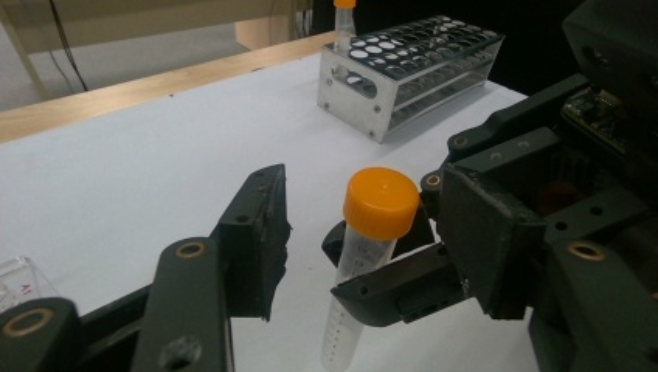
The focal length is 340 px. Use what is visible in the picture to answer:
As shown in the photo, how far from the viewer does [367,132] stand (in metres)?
0.369

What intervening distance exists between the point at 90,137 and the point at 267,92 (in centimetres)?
19.6

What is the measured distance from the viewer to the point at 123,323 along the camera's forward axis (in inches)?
2.62

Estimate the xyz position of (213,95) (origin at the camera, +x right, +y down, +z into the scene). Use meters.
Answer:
(-0.139, -0.110, 0.407)

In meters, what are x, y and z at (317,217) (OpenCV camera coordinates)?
(-0.009, 0.026, 0.279)

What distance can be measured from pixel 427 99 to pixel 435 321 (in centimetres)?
25.8

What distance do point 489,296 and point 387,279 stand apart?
3.8 cm

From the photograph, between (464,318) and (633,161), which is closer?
(633,161)

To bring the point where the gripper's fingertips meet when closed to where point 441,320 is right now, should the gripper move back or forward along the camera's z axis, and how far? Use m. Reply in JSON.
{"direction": "forward", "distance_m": 0.110}

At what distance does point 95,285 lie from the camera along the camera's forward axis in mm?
217

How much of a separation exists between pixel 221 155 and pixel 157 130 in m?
0.079

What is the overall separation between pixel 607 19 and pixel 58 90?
1684mm

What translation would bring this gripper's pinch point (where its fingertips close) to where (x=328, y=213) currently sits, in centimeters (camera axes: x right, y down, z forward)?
(-1.0, 2.1, 17.2)

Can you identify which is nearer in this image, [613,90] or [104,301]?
[613,90]

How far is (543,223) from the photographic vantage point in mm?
63

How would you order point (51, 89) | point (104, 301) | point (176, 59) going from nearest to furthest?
point (104, 301), point (51, 89), point (176, 59)

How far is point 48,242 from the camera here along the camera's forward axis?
0.778 feet

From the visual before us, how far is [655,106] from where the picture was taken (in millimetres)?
87

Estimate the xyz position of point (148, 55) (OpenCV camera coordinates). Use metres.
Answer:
(-1.080, -0.786, 2.004)

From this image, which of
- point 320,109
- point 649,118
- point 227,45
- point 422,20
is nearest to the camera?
point 649,118

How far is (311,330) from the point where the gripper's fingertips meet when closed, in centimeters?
13.3

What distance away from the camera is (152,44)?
7.006ft

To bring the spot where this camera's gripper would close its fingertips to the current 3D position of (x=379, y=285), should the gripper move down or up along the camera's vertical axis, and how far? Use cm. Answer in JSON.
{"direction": "down", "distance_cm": 2.9}

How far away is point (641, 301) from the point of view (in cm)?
5.0

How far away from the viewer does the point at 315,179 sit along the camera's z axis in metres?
0.313

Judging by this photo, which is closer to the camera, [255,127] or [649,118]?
[649,118]

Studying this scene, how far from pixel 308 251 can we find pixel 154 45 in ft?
7.694
